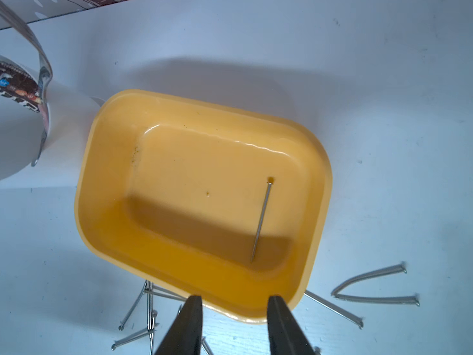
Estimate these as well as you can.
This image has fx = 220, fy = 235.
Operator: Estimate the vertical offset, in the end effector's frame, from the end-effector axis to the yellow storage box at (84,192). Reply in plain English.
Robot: It's 20 mm down in the gripper's frame.
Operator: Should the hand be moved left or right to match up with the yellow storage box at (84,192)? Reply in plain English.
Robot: Pretty sure it's left.
